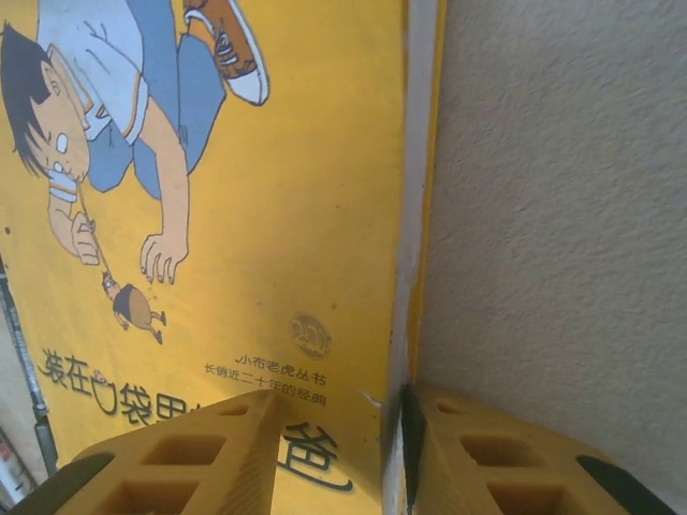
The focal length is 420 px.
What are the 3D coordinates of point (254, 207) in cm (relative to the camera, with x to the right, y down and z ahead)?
(-1.8, -1.0, 8.5)

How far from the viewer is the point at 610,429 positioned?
7.3 centimetres

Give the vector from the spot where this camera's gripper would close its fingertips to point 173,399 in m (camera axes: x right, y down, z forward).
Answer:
(-0.049, 0.004, 0.023)

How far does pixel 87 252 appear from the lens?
12.0cm

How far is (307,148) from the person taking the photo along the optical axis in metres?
0.073

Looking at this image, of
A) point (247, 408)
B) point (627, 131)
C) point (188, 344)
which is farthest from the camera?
point (188, 344)

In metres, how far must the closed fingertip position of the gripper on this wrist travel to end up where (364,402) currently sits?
0.014

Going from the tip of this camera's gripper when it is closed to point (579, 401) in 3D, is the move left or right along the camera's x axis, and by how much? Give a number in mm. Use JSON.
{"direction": "right", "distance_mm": 41}

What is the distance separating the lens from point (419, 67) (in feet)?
0.210

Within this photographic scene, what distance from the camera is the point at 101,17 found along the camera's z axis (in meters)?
0.091

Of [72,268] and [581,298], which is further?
[72,268]

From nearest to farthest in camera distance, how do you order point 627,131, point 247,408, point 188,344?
point 627,131
point 247,408
point 188,344

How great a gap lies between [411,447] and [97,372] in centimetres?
10.5

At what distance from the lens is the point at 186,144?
0.090 meters

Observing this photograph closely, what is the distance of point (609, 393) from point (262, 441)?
0.061 metres

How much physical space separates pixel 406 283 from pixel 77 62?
0.095 meters

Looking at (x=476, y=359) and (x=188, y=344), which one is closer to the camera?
(x=476, y=359)

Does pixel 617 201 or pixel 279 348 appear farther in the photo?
pixel 279 348

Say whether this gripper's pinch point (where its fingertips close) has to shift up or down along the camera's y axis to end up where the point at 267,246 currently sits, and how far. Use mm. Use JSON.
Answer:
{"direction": "up", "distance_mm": 38}

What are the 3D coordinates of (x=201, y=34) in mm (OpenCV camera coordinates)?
(-28, -42, 79)

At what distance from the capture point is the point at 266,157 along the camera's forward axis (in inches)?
3.13

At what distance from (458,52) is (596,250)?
0.126 feet

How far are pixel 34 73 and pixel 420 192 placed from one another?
0.108 meters

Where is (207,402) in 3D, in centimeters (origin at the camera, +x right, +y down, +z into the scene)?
(-3.6, 3.8, 10.8)

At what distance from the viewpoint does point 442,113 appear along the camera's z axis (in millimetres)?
71

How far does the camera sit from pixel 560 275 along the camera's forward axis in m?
0.069
